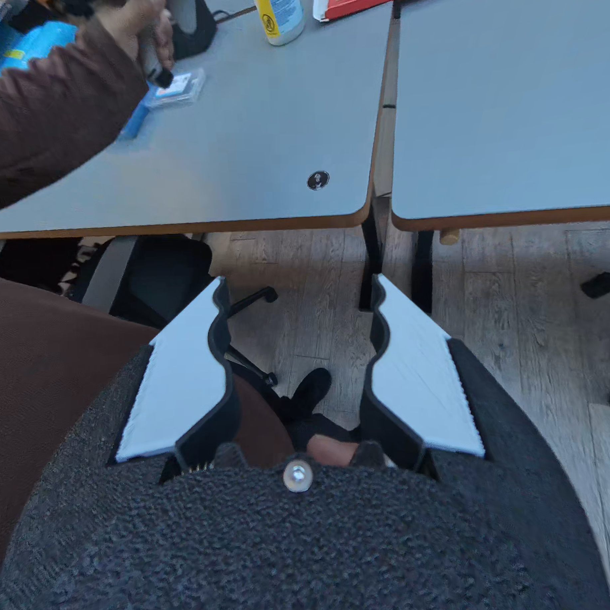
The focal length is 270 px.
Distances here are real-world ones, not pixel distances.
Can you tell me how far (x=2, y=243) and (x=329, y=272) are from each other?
1095 mm

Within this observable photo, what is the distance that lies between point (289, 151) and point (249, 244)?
107.7 centimetres

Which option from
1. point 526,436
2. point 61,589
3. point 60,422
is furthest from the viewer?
point 60,422

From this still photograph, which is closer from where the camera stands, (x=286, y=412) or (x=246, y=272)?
(x=286, y=412)

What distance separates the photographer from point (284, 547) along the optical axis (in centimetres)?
4.3

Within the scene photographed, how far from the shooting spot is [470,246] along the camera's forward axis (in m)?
1.107

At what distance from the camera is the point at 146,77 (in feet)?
1.237

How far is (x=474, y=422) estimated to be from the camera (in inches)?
2.63

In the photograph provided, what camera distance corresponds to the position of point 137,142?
60.6 centimetres

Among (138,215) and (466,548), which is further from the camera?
(138,215)

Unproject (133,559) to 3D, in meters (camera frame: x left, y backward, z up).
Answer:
(0.026, -0.041, -0.039)

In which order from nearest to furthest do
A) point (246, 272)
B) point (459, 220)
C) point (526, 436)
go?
1. point (526, 436)
2. point (459, 220)
3. point (246, 272)

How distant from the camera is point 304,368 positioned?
3.819 ft

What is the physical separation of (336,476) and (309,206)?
15.16 inches

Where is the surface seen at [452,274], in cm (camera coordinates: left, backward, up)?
(-59.5, -109.7, 12.5)

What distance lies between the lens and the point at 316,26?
20.69 inches

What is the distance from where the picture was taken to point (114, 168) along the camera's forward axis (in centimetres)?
60.3

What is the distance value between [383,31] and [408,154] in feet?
0.858

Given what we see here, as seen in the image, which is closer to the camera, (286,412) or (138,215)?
(138,215)

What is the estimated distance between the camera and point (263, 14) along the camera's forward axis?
1.655ft

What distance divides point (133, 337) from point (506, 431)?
292 millimetres

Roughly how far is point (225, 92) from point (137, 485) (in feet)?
2.330

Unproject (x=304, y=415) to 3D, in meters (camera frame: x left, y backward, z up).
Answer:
(0.004, -0.925, -0.381)
